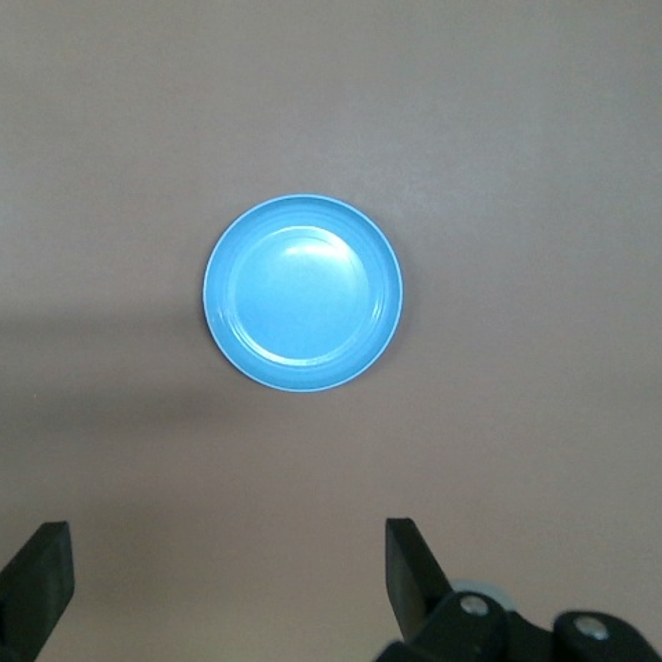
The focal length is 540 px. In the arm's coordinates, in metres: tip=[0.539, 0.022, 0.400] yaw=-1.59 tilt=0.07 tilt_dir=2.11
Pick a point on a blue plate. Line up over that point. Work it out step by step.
Blue plate: at (304, 283)
Going straight down, the gripper lands at: (274, 331)
Offset right in the image ≈ 0.031 m
Offset up in the image ≈ 0.050 m
Image right, in the arm's axes = (cos(yaw), sin(yaw)) = (cos(-1.59), sin(-1.59)) = (-0.019, -1.000)
Image up, in the arm's axes = (-sin(yaw), cos(yaw)) = (1.000, -0.019)
Move = offset right · image right + offset up · image up = 0.031 · (-0.019, -1.000) + 0.050 · (1.000, -0.019) = (0.049, -0.032) m
New position = tip + move = (0.539, 0.022) + (0.049, -0.032) = (0.588, -0.010) m
Length of the move = √(0.049² + (-0.032)²) = 0.059 m
Lined up to begin with (within 0.02 m)? 0.059 ≥ 0.02, so no
